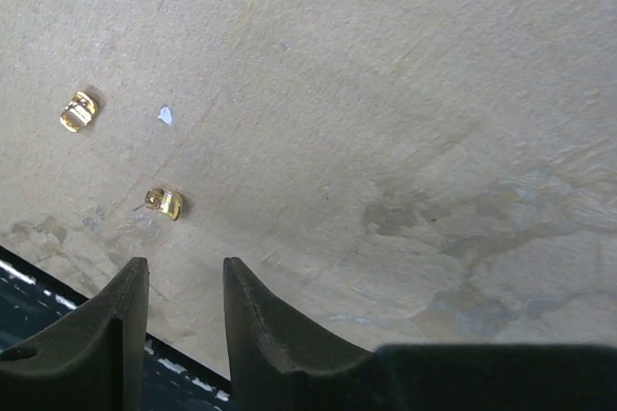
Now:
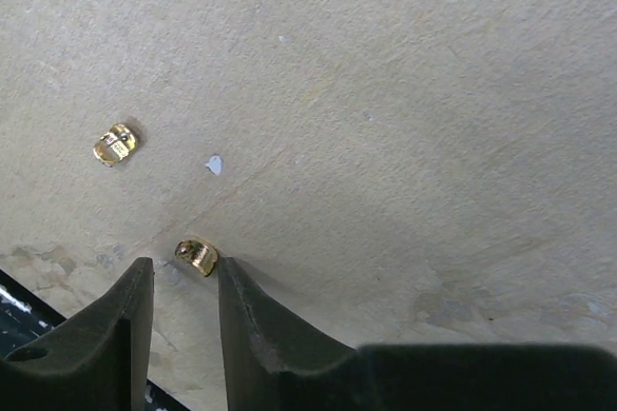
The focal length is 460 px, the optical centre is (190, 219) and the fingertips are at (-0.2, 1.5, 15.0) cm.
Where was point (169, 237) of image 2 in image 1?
[140, 191]
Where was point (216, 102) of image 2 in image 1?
[156, 58]
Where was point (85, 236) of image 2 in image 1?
[70, 203]
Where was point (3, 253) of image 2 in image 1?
[4, 232]
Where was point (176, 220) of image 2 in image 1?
[143, 174]
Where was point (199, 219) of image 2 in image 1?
[162, 169]
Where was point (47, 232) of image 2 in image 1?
[38, 205]
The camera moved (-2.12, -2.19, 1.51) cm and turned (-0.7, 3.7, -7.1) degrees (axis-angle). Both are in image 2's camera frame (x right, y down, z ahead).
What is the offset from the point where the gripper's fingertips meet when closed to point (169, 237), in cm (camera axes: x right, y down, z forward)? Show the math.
In image 1: (140, 191)
Lens distortion: small
Corrected for the turn = (140, 191) rotated by (0.7, -3.7, 7.1) degrees = (114, 177)
Disparity in y = 177 - 237 = -60 px
Pixels from centre = 177 - 219 = -42 px
Depth = (focal length * move down - pixels from centre * move ahead) / disparity = (460 * (-2.19) - (-42) * 1.51) / (-60) = (-1007.4 - (-63.42)) / (-60) = -943.98 / (-60) = 15.7 cm
Right of the camera = (x - centre x) * depth / focal length = (169 - 190) * 15.7 / 460 = -0.7 cm
Down from the camera = (y - centre y) * depth / focal length = (237 - 219) * 15.7 / 460 = 0.6 cm
Offset = (right, down, depth) - fingertips = (-0.7, 0.6, 15.7) - (-0.2, 1.5, 15.0) = (-0.5, -0.9, 0.7) cm
Would the fingertips close on that exact spot? maybe
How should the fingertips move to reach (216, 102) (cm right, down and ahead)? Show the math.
In image 1: (156, 58)
Lens distortion: small
Corrected for the turn = (156, 58) rotated by (0.7, -3.7, 7.1) degrees = (147, 46)
Disparity in x = 147 - 216 = -69 px
Pixels from centre = 147 - 190 = -43 px
Depth = (focal length * move right - pixels from centre * move ahead) / disparity = (460 * (-2.12) - (-43) * 1.51) / (-69) = (-975.2 - (-64.93)) / (-69) = -910.27 / (-69) = 13.2 cm
Right of the camera = (x - centre x) * depth / focal length = (216 - 190) * 13.2 / 460 = 0.7 cm
Down from the camera = (y - centre y) * depth / focal length = (102 - 219) * 13.2 / 460 = -3.4 cm
Offset = (right, down, depth) - fingertips = (0.7, -3.4, 13.2) - (-0.2, 1.5, 15.0) = (0.9, -4.9, -1.8) cm
Would the fingertips close on that exact spot? no
